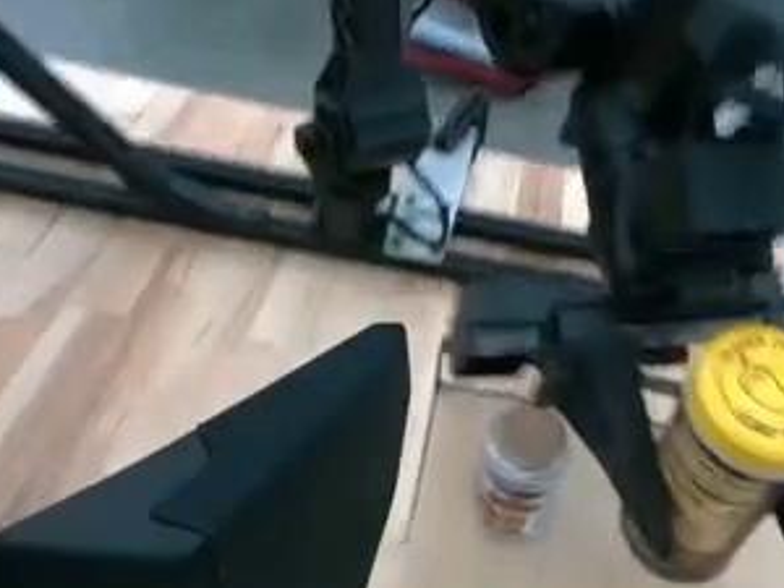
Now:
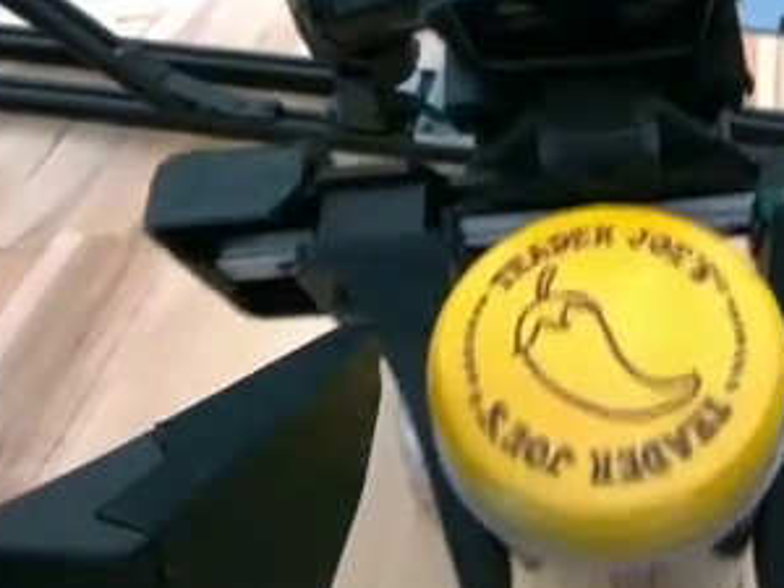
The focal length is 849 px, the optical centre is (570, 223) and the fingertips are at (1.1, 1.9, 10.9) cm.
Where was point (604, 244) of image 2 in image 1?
[762, 345]
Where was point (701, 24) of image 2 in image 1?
[761, 238]
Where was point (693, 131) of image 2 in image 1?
[744, 286]
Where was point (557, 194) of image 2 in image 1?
[666, 314]
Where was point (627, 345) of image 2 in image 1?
out of view
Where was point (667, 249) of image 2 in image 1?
out of view
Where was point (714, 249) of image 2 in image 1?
out of view
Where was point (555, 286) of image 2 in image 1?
[750, 362]
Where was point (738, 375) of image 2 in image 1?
out of view
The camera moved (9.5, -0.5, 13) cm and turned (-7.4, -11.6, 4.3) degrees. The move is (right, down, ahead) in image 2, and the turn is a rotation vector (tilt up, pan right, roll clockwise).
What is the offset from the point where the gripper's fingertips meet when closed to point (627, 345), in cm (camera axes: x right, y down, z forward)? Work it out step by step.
Same point in image 1: out of view, so can't triangulate
Depth by eye ≈ 11.0 cm
Right of the camera = (x − centre x) × depth ÷ focal length = (627 − 570) × 11.0 ÷ 849 = 0.7 cm
Down from the camera = (y − centre y) × depth ÷ focal length = (345 − 223) × 11.0 ÷ 849 = 1.6 cm
Offset = (right, down, depth) − fingertips = (0.7, 1.6, 11.0) − (1.1, 1.9, 10.9) = (-0.4, -0.3, 0.1) cm
Is that point where the fingertips would close? yes
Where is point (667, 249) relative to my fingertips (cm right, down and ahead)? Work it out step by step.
Same point in image 1: out of view, so can't triangulate
Depth by eye ≈ 11.8 cm
Right of the camera = (x − centre x) × depth ÷ focal length = (667 − 570) × 11.8 ÷ 849 = 1.3 cm
Down from the camera = (y − centre y) × depth ÷ focal length = (249 − 223) × 11.8 ÷ 849 = 0.4 cm
Offset = (right, down, depth) − fingertips = (1.3, 0.4, 11.8) − (1.1, 1.9, 10.9) = (0.2, -1.5, 0.9) cm
Is that point where the fingertips would close? maybe
